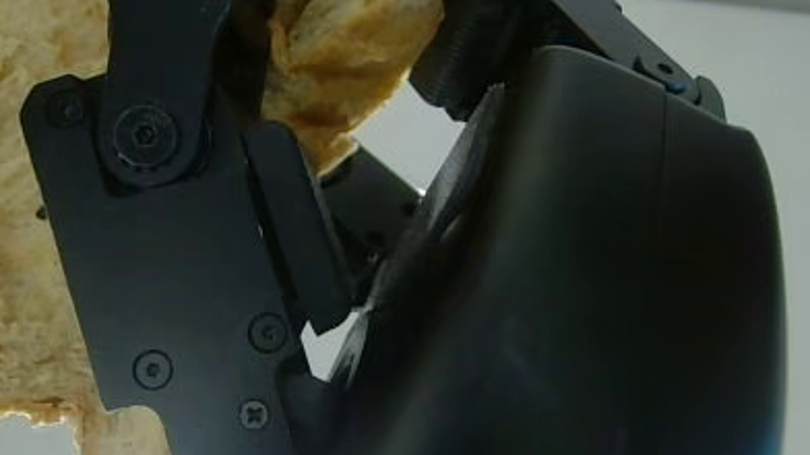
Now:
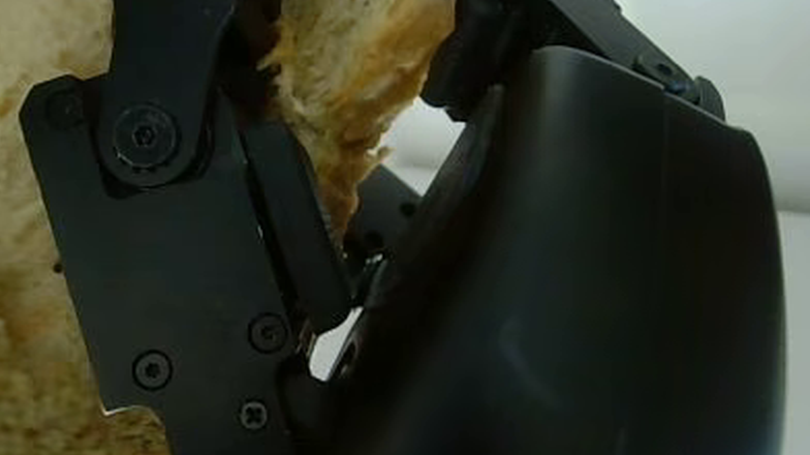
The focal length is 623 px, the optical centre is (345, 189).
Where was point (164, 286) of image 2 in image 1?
moved
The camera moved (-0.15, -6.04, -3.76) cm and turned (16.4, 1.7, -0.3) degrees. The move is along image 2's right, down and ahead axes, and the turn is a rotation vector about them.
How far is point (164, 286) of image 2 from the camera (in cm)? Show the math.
Same point in image 1: it moved, so can't triangulate
Depth by eye ≈ 7.8 cm
